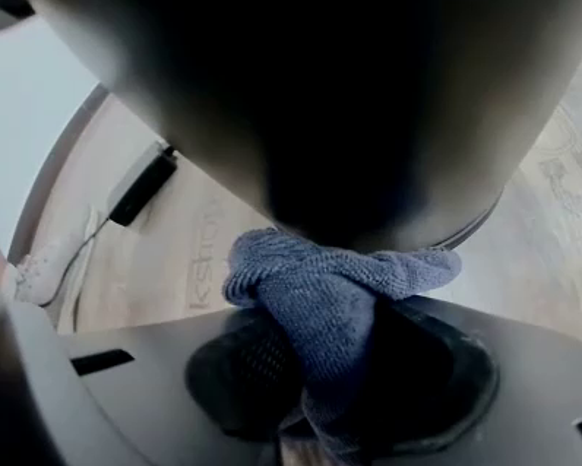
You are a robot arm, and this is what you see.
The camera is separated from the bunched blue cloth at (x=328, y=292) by 8.4 centimetres.
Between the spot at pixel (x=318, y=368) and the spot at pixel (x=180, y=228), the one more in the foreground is the spot at pixel (x=318, y=368).
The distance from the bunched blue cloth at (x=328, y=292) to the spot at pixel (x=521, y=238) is 13.3 centimetres.
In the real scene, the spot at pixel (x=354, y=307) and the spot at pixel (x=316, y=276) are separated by 1.9 centimetres, point to point.
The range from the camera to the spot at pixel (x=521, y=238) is 9.8 centimetres.
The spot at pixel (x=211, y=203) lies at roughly 23.7 centimetres from the camera.
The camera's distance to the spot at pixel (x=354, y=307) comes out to 8.4 centimetres.
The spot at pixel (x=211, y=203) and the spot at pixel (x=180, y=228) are 4.7 centimetres apart.
